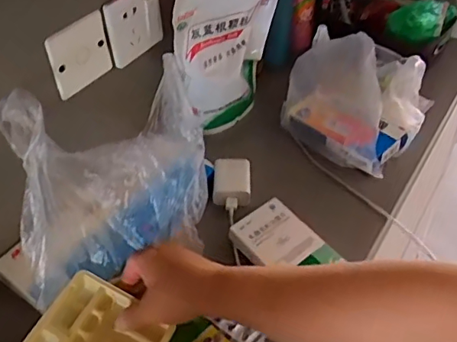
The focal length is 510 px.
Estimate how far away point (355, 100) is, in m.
0.64
